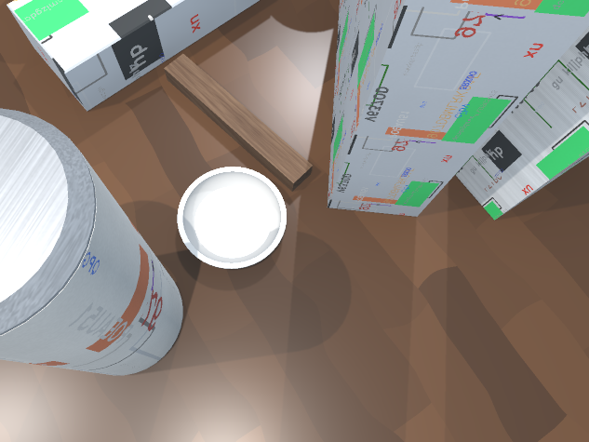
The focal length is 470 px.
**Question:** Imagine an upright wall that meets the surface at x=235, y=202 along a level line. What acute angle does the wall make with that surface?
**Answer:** 90°

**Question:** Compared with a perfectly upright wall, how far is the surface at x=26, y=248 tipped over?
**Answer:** 90°

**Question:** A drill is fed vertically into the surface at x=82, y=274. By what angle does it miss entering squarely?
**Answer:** 90°

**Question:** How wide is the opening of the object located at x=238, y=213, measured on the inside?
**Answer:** 0.048 meters

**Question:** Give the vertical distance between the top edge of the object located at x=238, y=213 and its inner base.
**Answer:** 0.008 meters

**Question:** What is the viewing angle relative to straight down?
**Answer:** 21°

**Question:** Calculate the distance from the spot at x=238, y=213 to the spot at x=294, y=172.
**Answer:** 0.035 meters

